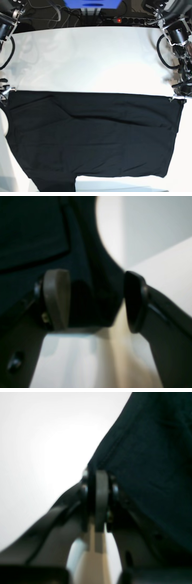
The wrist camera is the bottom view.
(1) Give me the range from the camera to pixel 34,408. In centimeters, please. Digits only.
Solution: 12.2
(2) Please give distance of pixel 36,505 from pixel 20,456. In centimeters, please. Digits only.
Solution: 4.0
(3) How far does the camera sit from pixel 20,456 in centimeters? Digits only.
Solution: 10.9
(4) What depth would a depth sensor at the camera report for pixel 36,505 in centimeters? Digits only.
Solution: 10.3
